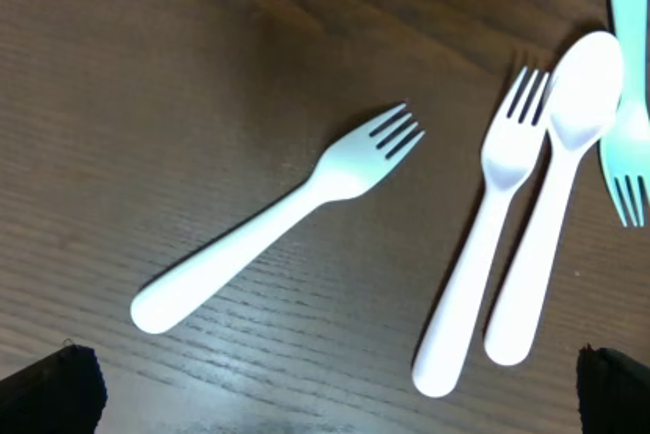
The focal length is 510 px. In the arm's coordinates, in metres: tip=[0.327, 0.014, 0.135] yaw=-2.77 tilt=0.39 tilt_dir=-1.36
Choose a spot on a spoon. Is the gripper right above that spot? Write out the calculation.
Spoon: pixel (586, 86)
Spot straight below the gripper: (311, 245)
Gap right in the picture ≈ 0.125 m
Gap up in the picture ≈ 0.075 m
Picture right, in the arm's axes = (cos(yaw), sin(yaw)) = (cos(-2.77), sin(-2.77)) = (-0.932, -0.363)
Picture up, in the arm's axes = (-sin(yaw), cos(yaw)) = (0.363, -0.932)
Move = gap right × picture right + gap up × picture up = 0.125 × (-0.932, -0.363) + 0.075 × (0.363, -0.932) = (-0.089, -0.115) m
Target = tip + move = (0.327, 0.014) + (-0.089, -0.115) = (0.238, -0.101) m
Distance to move = √((-0.089)² + (-0.115)²) = 0.145 m
Lined up (within 0.02 m)? 0.145 ≥ 0.02, so no
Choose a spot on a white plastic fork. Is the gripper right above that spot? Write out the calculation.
White plastic fork: pixel (512, 141)
Spot straight below the gripper: (311, 245)
Gap right in the picture ≈ 0.093 m
Gap up in the picture ≈ 0.049 m
Picture right, in the arm's axes = (cos(yaw), sin(yaw)) = (cos(-2.77), sin(-2.77)) = (-0.932, -0.363)
Picture up, in the arm's axes = (-sin(yaw), cos(yaw)) = (0.363, -0.932)
Move = gap right × picture right + gap up × picture up = 0.093 × (-0.932, -0.363) + 0.049 × (0.363, -0.932) = (-0.069, -0.079) m
Target = tip + move = (0.327, 0.014) + (-0.069, -0.079) = (0.258, -0.065) m
Distance to move = √((-0.069)² + (-0.079)²) = 0.105 m
Lined up (within 0.02 m)? 0.105 ≥ 0.02, so no
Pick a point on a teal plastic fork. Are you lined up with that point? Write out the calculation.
Teal plastic fork: pixel (624, 148)
Spot straight below the gripper: (311, 245)
Gap right in the picture ≈ 0.147 m
Gap up in the picture ≈ 0.047 m
Picture right, in the arm's axes = (cos(yaw), sin(yaw)) = (cos(-2.77), sin(-2.77)) = (-0.932, -0.363)
Picture up, in the arm's axes = (-sin(yaw), cos(yaw)) = (0.363, -0.932)
Move = gap right × picture right + gap up × picture up = 0.147 × (-0.932, -0.363) + 0.047 × (0.363, -0.932) = (-0.120, -0.097) m
Target = tip + move = (0.327, 0.014) + (-0.120, -0.097) = (0.207, -0.083) m
Distance to move = √((-0.120)² + (-0.097)²) = 0.154 m
Lined up (within 0.02 m)? 0.154 ≥ 0.02, so no
